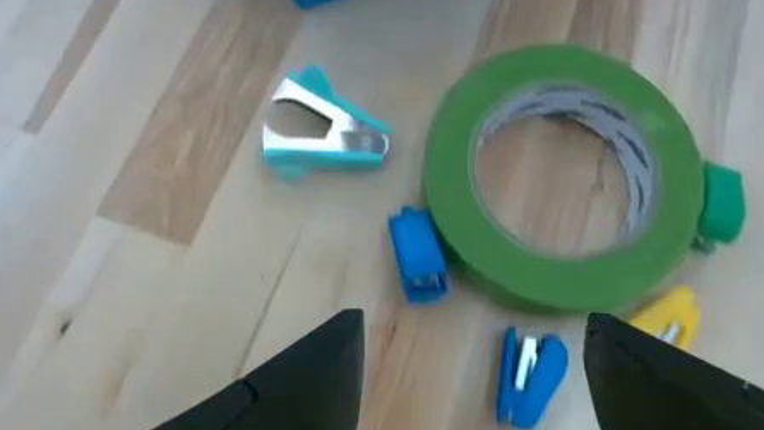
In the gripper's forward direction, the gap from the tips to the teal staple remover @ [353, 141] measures 15 cm.
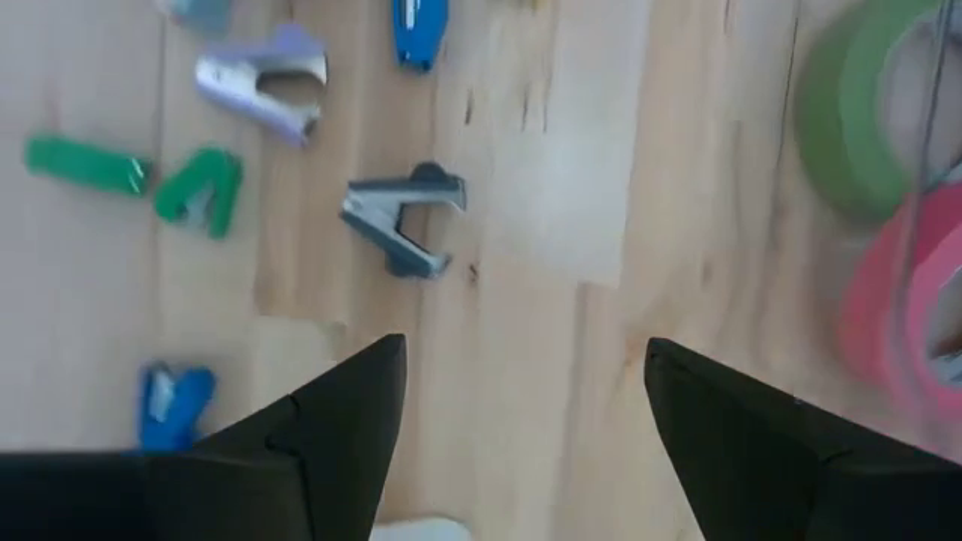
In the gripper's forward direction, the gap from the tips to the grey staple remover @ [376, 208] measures 12 cm.
